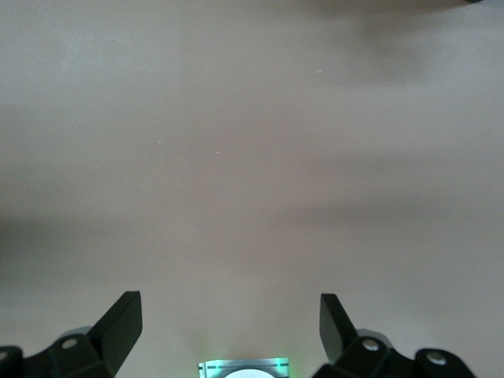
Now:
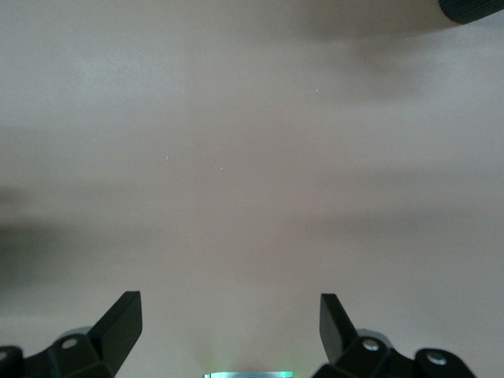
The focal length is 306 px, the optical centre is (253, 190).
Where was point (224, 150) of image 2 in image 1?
[221, 133]
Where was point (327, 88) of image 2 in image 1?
[330, 69]
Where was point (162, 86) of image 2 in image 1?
[154, 62]
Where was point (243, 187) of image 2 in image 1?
[240, 172]
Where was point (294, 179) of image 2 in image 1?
[294, 164]
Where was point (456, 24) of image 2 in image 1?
[465, 3]
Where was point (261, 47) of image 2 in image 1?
[261, 23]
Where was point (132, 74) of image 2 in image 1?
[121, 49]
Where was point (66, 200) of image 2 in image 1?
[50, 185]
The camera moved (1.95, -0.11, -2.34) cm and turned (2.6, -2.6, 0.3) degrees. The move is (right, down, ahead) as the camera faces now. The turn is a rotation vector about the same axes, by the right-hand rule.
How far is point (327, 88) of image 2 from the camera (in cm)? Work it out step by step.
In image 1: (330, 69)
Lens distortion: small
Without the rotation = (330, 69) rotated by (-2.6, 2.6, -0.3) degrees = (343, 83)
Shift in x = 343 - 327 = 16 px
Pixels from centre = 343 - 253 = 90 px
Depth = (focal length * move right - pixels from centre * move ahead) / shift = (306 * 1.95 - 90 * (-2.34)) / 16 = (596.7 - (-210.6)) / 16 = 807.3 / 16 = 50.5 cm
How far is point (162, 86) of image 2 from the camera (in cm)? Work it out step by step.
In image 1: (154, 62)
Lens distortion: small
Without the rotation = (154, 62) rotated by (-2.6, 2.6, -0.3) degrees = (170, 80)
Shift in x = 170 - 162 = 8 px, too small to triangulate
Depth by eye: about 50.6 cm
